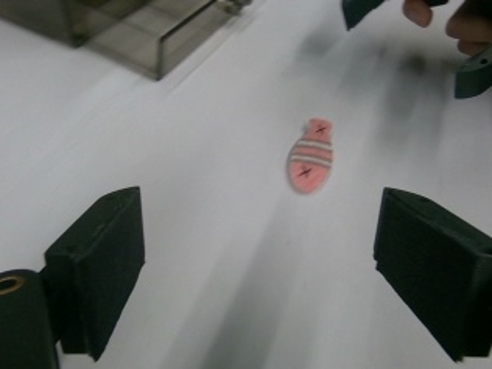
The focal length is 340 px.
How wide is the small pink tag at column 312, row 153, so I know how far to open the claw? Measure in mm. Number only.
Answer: 28
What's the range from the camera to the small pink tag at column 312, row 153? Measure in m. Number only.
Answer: 0.207
